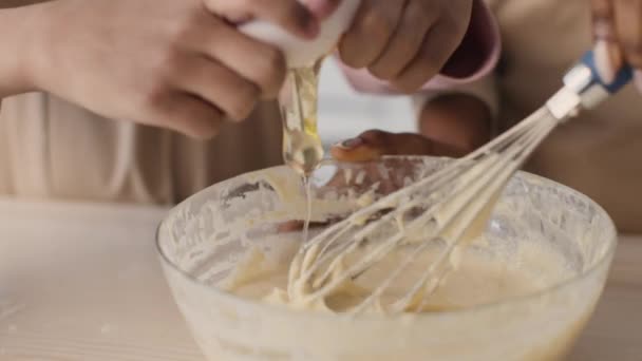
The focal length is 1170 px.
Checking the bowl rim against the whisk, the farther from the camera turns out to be the whisk.
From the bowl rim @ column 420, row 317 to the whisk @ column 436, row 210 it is 9.4 cm.
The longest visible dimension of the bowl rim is 20.6 cm.
